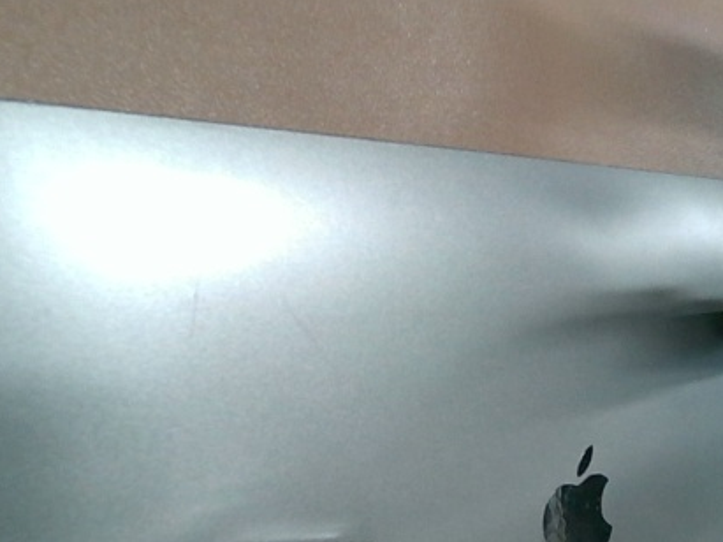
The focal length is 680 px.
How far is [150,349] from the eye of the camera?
0.14 metres

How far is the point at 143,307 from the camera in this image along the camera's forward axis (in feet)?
0.45

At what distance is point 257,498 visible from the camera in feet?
0.48

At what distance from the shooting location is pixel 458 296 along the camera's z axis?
0.18 m

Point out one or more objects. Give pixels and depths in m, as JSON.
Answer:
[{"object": "lid", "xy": [336, 356], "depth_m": 0.160}]

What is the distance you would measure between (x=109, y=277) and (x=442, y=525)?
0.10m

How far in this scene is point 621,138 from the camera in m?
0.23

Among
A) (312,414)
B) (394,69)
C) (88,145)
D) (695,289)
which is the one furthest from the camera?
(695,289)

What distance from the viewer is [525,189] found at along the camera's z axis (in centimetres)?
19.6

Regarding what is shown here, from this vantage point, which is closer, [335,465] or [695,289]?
[335,465]

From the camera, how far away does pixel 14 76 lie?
13.2 centimetres

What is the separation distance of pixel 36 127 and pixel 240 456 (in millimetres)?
75

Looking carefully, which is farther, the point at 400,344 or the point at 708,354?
the point at 708,354

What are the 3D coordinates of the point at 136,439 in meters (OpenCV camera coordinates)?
(-0.044, 0.033, 0.135)

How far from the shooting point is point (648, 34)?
23.8 cm

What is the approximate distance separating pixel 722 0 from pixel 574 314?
0.15 metres

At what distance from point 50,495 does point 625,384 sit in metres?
0.17

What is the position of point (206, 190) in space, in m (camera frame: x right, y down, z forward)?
(-0.032, -0.016, 0.146)
